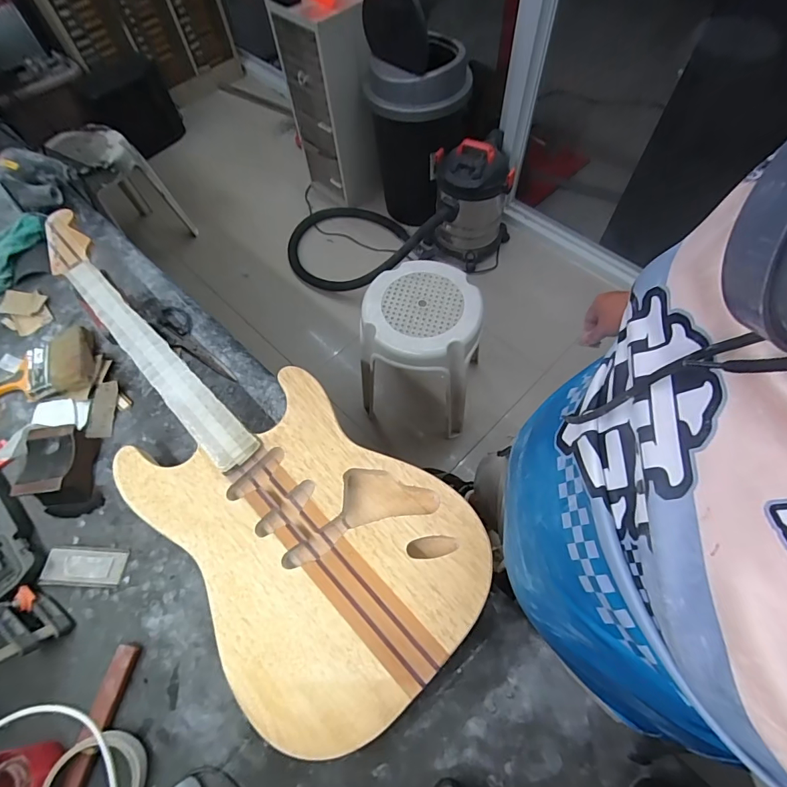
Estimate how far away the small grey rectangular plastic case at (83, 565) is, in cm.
54.5
